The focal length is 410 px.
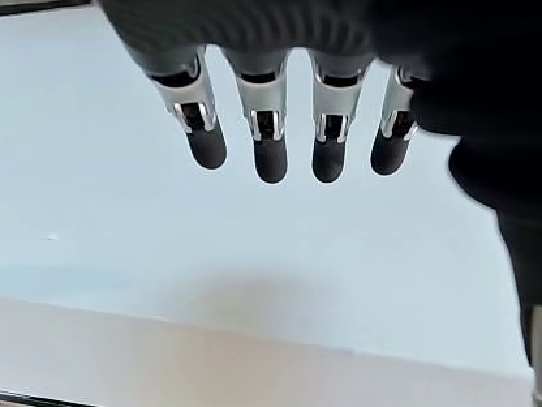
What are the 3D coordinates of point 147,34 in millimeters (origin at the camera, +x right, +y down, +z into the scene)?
(-23, -32, 90)

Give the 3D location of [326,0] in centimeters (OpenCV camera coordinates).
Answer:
(0.9, -3.1, 6.8)

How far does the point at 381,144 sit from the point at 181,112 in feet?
0.243

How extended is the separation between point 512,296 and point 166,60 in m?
0.221

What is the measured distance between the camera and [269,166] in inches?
6.72

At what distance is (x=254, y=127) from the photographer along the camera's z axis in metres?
0.154

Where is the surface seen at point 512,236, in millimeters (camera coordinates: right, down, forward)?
(40, 5, 62)

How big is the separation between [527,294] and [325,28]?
5.8 cm

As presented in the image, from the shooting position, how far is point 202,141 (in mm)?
167

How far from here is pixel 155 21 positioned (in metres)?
0.084

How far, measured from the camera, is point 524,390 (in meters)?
0.196

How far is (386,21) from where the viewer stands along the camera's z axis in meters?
0.063

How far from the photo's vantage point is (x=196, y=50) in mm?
107

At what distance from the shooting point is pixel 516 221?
5.9cm

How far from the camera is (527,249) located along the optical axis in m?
0.061
